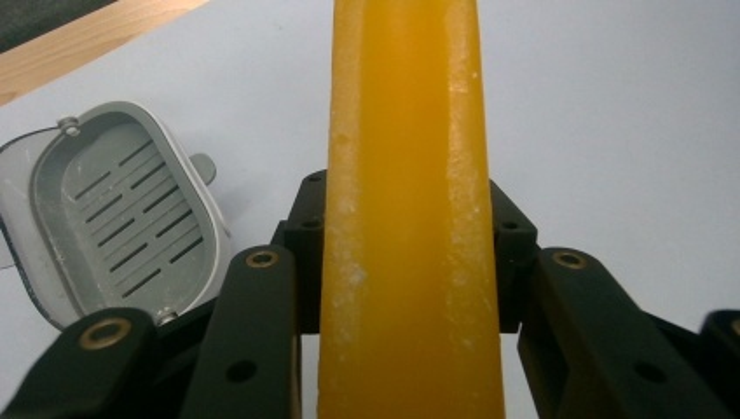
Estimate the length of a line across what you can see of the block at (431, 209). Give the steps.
Physical span ≈ 3.3 cm
Endpoints: (327, 209), (491, 209)
Apparent span = 491 - 327 = 164 px
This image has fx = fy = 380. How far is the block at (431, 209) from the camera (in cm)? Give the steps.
Depth = focal length * physical span / apparent span = 380 * 3.3 / 164 = 7.6 cm
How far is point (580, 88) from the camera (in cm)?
29.3
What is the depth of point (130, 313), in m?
0.062
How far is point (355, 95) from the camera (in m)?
0.080
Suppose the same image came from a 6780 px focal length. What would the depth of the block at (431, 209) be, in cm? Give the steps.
Depth = focal length * physical span / apparent span = 6780 * 3.3 / 164 = 136.4 cm
